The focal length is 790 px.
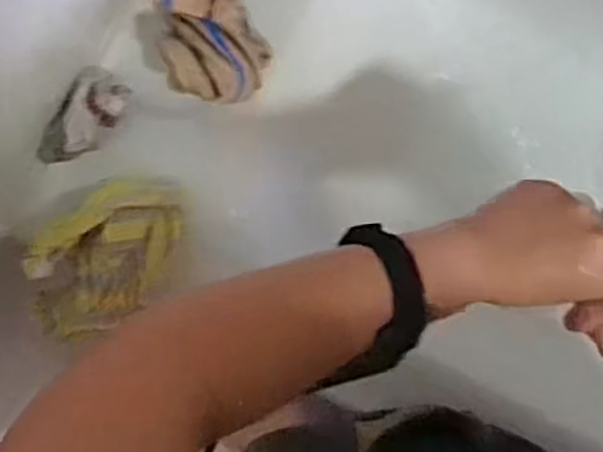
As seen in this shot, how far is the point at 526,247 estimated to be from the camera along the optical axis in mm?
447

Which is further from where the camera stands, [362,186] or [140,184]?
[362,186]

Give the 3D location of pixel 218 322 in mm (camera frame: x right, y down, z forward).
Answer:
(-37, 42, 352)

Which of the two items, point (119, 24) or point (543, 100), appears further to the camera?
point (543, 100)

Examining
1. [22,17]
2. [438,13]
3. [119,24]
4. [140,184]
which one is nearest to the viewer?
[22,17]

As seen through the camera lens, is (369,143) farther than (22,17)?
Yes

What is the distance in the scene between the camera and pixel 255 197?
0.599 m

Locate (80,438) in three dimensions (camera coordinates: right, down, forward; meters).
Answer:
(-0.086, 0.082, 0.313)

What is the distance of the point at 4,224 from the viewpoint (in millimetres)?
550

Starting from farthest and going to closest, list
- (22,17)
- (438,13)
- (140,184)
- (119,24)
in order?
(438,13) → (119,24) → (140,184) → (22,17)

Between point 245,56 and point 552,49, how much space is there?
0.896 feet

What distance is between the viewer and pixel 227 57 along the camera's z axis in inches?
20.46

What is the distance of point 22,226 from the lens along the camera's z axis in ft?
1.870

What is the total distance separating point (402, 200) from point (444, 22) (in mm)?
149

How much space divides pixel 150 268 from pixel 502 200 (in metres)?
0.226

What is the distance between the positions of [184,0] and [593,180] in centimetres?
37.4

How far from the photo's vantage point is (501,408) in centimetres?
55.3

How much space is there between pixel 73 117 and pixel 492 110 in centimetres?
34.0

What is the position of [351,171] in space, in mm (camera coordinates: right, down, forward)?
(40, -44, 641)

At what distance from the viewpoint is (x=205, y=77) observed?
516 millimetres

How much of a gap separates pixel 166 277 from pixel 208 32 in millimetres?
165

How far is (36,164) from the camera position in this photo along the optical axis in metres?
0.546

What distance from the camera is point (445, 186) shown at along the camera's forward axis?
2.177 ft
